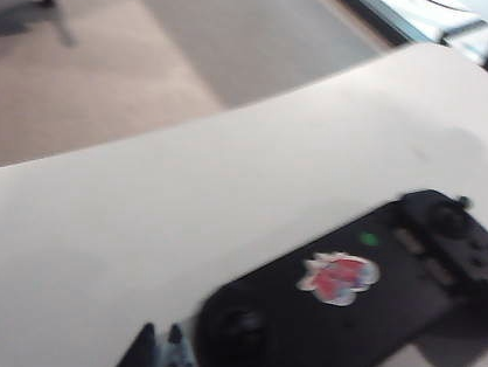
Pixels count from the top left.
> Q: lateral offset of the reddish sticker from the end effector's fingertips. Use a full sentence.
Seen from the wrist camera, the reddish sticker is offset from the fingertips by 0.087 m right.
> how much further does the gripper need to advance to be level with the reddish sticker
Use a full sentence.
Counting only the direction the gripper points, the reddish sticker is ahead of the jaw tips by 0.182 m.
